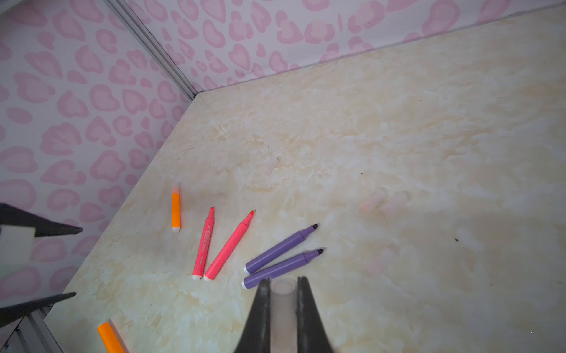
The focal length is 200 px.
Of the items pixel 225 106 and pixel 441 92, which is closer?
pixel 441 92

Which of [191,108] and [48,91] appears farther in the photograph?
[191,108]

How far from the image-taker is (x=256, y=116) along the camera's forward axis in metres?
0.505

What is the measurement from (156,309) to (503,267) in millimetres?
467

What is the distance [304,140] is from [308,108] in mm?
90

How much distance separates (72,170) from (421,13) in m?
0.908

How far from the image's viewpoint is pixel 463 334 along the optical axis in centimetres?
18.0

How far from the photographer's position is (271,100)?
0.512 m

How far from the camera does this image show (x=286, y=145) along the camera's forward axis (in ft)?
1.328

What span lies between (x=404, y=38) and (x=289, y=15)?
270 mm

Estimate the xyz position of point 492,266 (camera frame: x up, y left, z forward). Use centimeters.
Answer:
(-8.3, -20.9, 19.5)

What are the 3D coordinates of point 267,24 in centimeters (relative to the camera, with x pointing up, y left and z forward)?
(36.9, 3.7, 51.0)

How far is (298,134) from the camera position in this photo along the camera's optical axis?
40.6cm

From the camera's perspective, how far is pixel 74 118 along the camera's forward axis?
53.2 centimetres

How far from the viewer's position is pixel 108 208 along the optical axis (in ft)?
1.979

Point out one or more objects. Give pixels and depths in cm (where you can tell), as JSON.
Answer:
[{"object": "clear pen cap", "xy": [283, 290]}, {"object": "shorter-looking orange pen", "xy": [175, 210], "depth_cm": 42.5}]

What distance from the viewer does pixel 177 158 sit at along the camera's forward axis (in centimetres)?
56.0

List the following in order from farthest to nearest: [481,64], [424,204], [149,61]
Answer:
[149,61] → [481,64] → [424,204]
